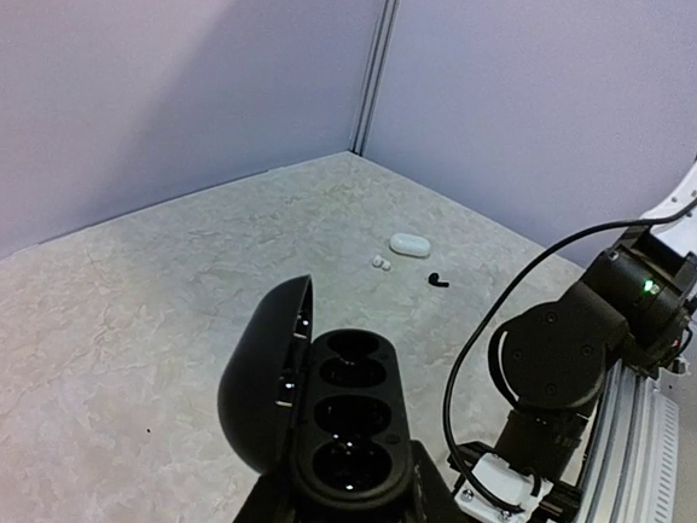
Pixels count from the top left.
**Question:** Let me check the distance from the spot at pixel x=434, y=33 to the spot at pixel x=523, y=419. [cm]
**Answer:** About 84.8 centimeters

**Question:** farther from camera: the spot at pixel x=523, y=419 or the spot at pixel x=158, y=234?
**Answer:** The spot at pixel x=158, y=234

**Question:** Depth to the spot at pixel x=605, y=41, please. [cm]
**Answer:** About 60.6 centimeters

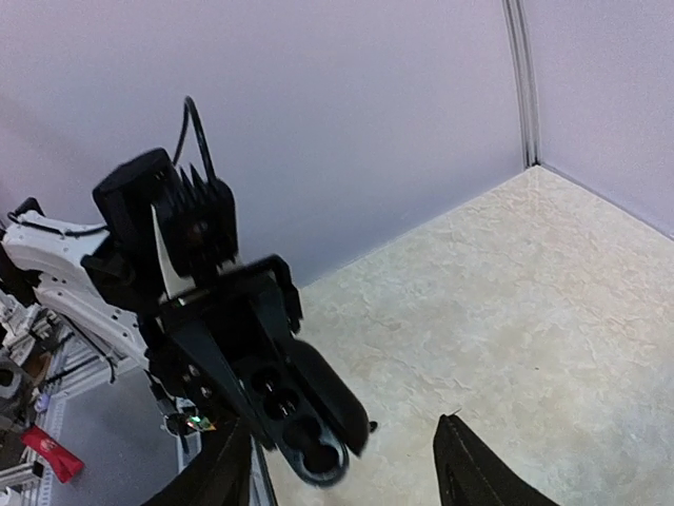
**Question:** Let me check the distance from the spot at pixel x=314, y=386 to the spot at pixel x=60, y=108. [cm]
**Answer:** About 55.2 centimeters

**Question:** farther from camera: the spot at pixel x=114, y=84 or the spot at pixel x=314, y=386?
**Answer:** The spot at pixel x=114, y=84

**Question:** Depth to the spot at pixel x=347, y=185, please. [cm]
**Answer:** About 62.8 centimeters

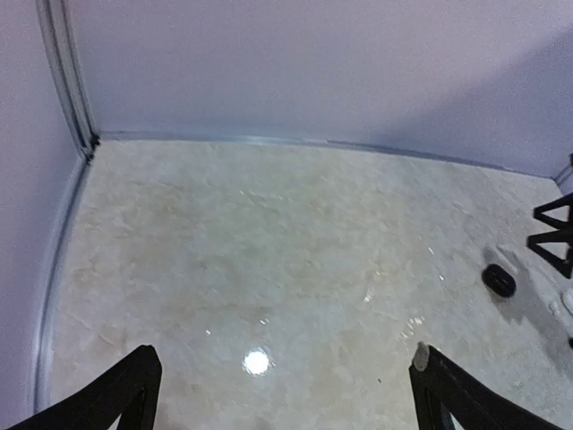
**Question:** Let me check the distance from the spot at pixel x=401, y=40 to the spot at pixel x=163, y=183. [cm]
**Answer:** About 37.7 centimeters

**Question:** farther from camera: the spot at pixel x=158, y=55 or the spot at pixel x=188, y=378?
**Answer:** The spot at pixel x=158, y=55

**Question:** Depth to the spot at pixel x=510, y=215, please. [cm]
**Answer:** About 49.9 centimeters

